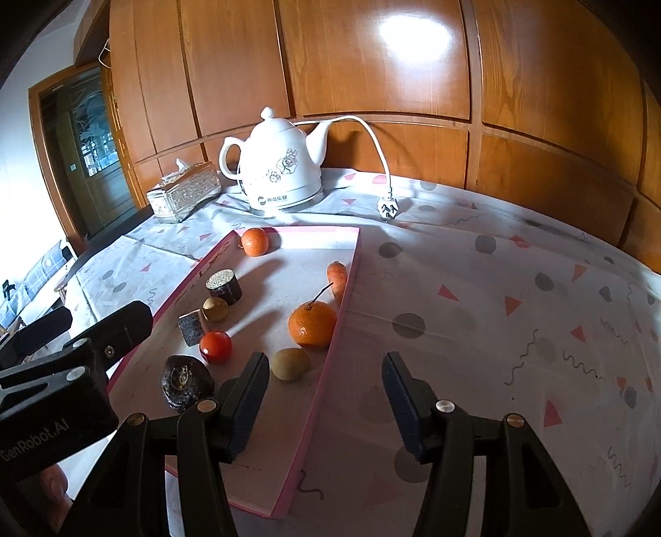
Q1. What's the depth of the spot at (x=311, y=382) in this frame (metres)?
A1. 0.185 metres

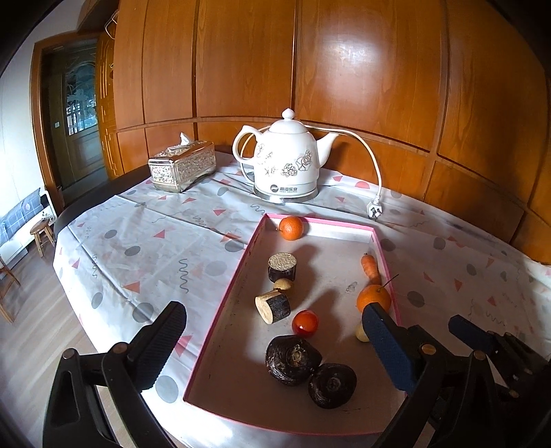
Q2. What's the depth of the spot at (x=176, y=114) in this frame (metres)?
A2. 0.653 metres

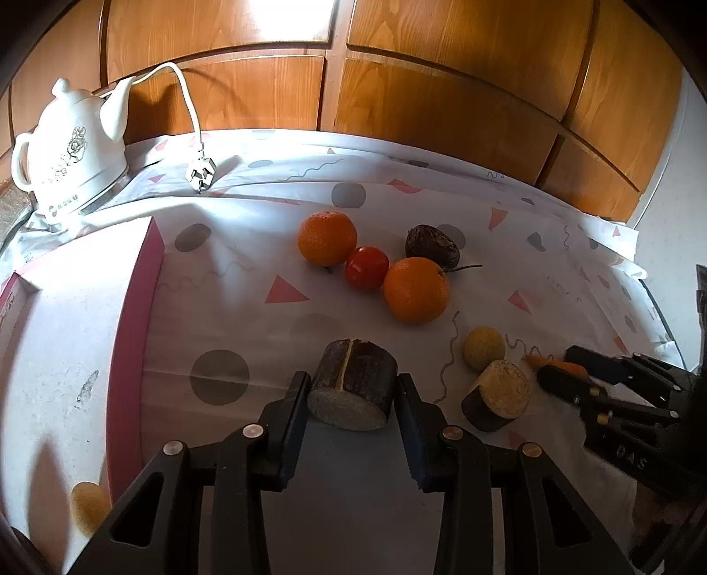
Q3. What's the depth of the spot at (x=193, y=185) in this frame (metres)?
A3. 0.229 metres

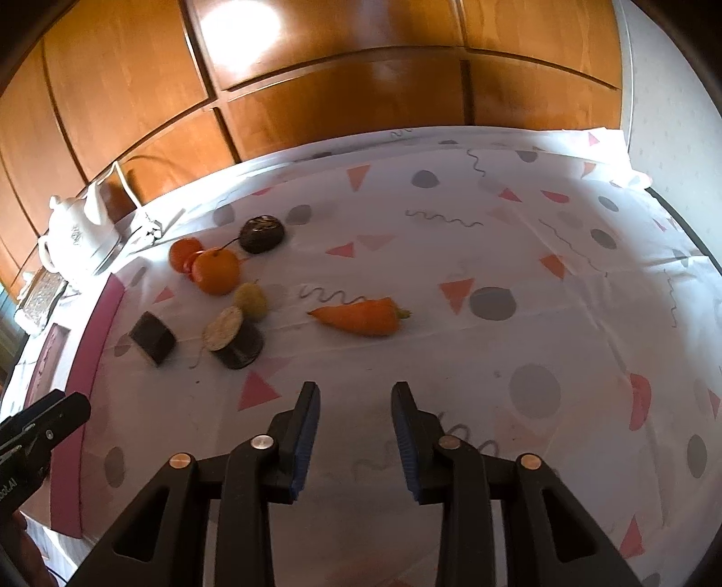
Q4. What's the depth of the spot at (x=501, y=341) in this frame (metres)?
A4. 0.139 metres

